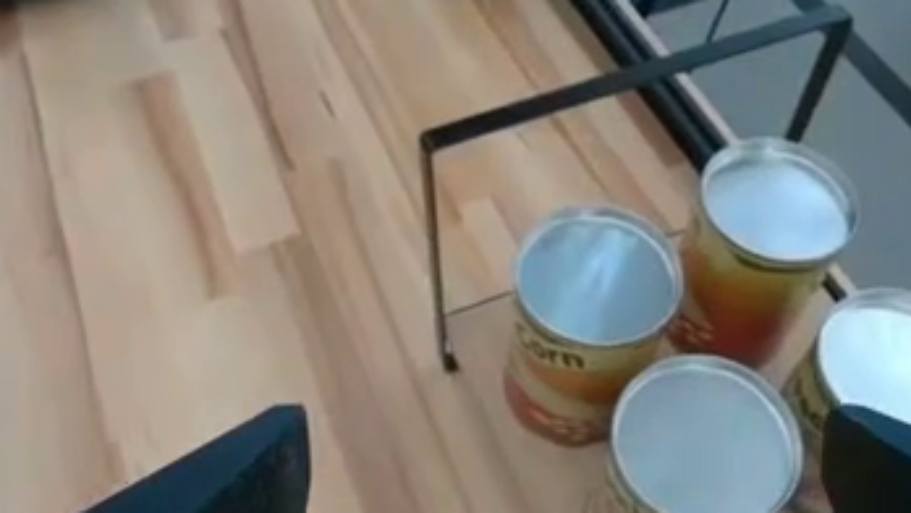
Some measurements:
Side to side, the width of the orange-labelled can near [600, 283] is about 60mm.
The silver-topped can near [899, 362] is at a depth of 327mm.
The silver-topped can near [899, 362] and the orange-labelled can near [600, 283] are 117mm apart.
